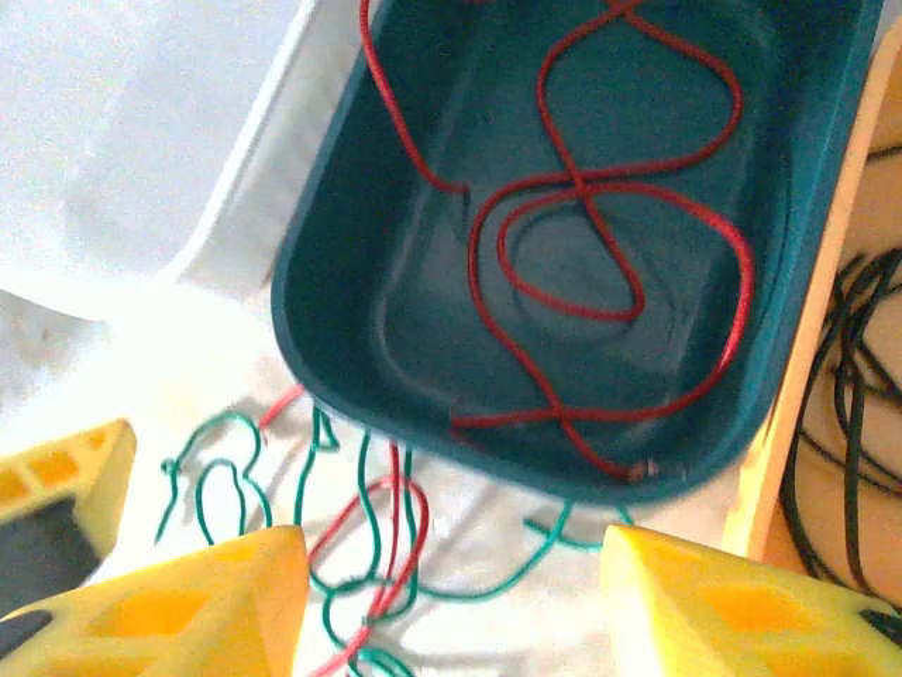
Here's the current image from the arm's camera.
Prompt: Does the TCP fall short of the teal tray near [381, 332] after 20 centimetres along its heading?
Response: Nope.

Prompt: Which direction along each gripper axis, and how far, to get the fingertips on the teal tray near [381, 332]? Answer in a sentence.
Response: It's 3.1 centimetres left, 2.9 centimetres down and 15.4 centimetres forward.

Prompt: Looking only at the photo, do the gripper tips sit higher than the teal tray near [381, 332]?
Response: Nope.

